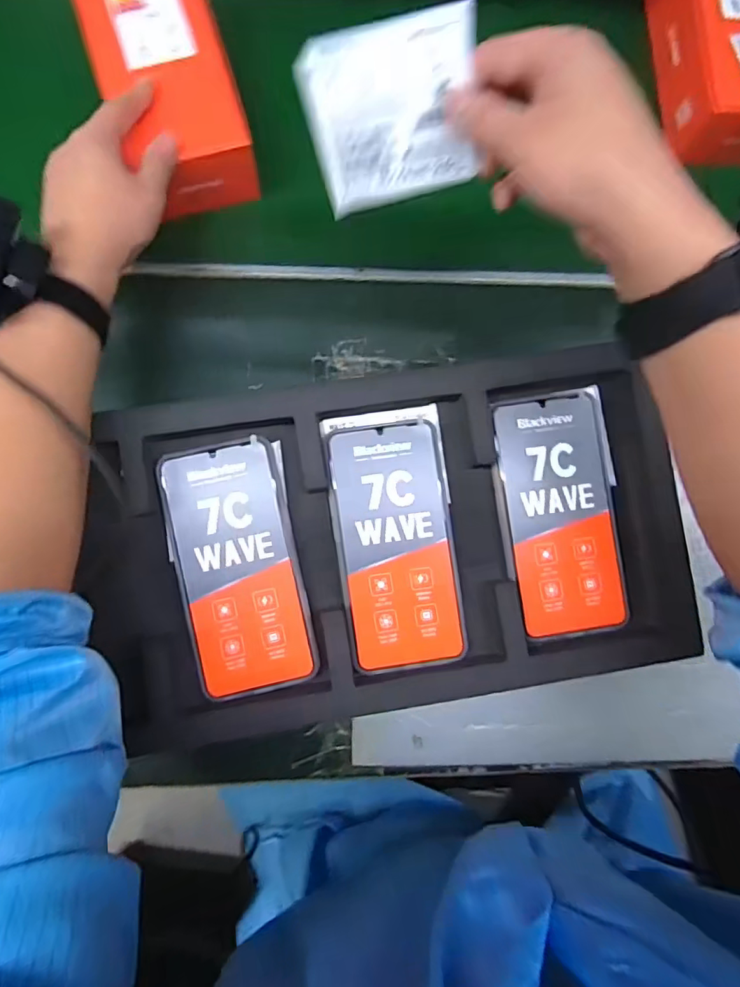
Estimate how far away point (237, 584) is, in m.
0.330
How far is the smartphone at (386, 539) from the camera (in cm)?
34.1
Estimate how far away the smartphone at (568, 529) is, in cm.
34.8
